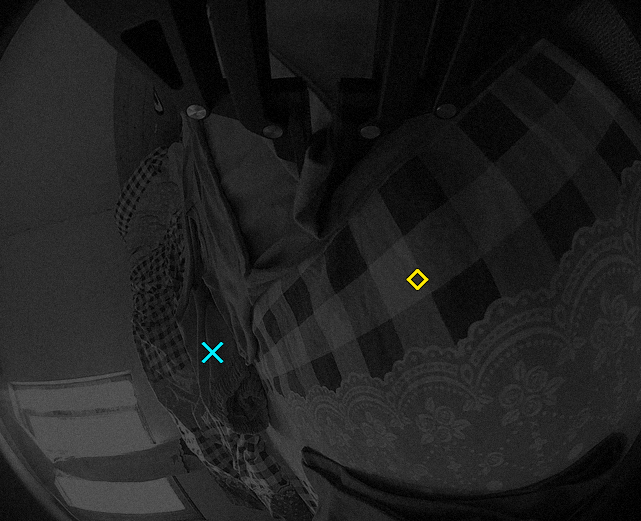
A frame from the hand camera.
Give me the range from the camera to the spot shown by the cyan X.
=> 395 millimetres
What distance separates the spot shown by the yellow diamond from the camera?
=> 91 millimetres
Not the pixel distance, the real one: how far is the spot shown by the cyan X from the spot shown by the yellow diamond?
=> 435 millimetres
